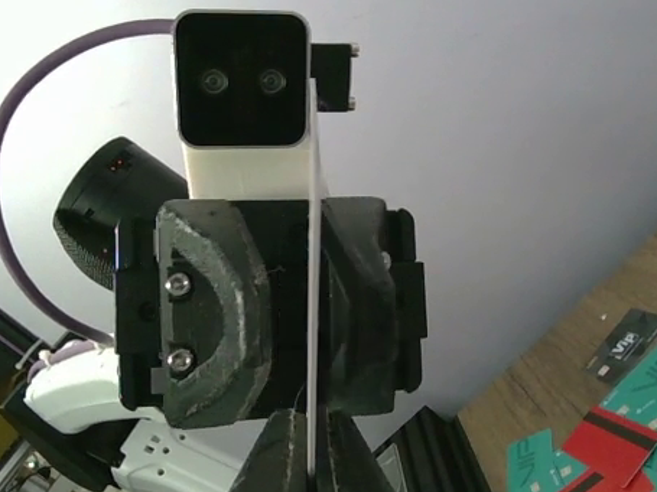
Depth estimate for the spot at pixel [431, 293], please.
Answer: Around 748 mm.
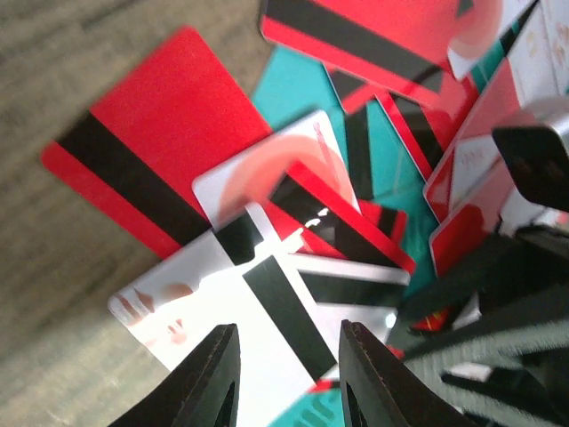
Depth estimate for the spot at pixel [548, 213], please.
Answer: Around 235 mm.
